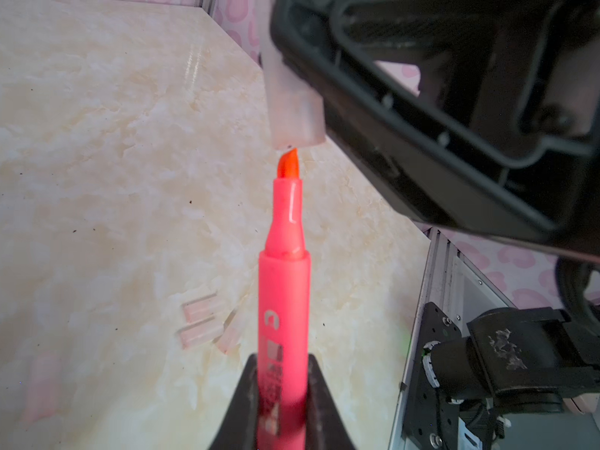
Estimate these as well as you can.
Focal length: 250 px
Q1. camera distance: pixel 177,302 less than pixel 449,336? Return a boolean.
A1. True

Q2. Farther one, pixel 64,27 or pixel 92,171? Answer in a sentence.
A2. Pixel 64,27 is farther.

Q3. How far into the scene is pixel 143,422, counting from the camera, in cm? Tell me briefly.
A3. 18.1cm, roughly.

